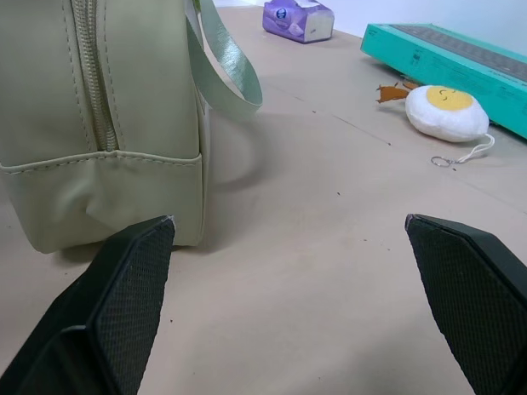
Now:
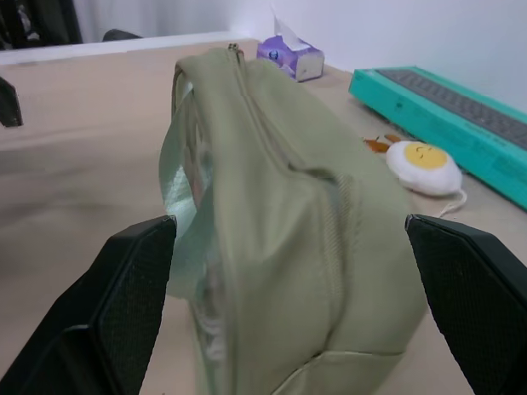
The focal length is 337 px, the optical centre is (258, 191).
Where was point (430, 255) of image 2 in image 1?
on the gripper
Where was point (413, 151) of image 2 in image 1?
[436, 93]
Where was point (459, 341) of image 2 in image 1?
on the gripper
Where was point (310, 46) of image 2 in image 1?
[319, 4]
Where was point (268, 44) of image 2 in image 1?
[275, 3]
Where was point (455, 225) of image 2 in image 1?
on the gripper
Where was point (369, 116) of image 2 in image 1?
[382, 73]
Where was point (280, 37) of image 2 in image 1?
out of view
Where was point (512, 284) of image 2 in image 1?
on the gripper
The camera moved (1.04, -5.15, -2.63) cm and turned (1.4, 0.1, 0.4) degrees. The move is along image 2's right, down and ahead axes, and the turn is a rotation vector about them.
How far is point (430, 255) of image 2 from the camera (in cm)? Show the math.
Match in image 1: it moves with the camera, so can't triangulate
Depth by eye ≈ 8.9 cm
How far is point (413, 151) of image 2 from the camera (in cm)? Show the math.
Match in image 1: (436, 93)
Lens distortion: small
With the camera's turn undone = (436, 93) rotated by (-1.4, -0.1, -0.4) degrees = (433, 101)
Parallax in y = 101 - 151 = -50 px
Pixels from centre = 101 - 191 = -90 px
Depth = (focal length × move down - pixels from centre × move ahead) / parallax = (337 × (-5.15) - (-90) × (-2.63)) / (-50) = (-1735.55 - 236.7) / (-50) = -1972.25 / (-50) = 39.4 cm
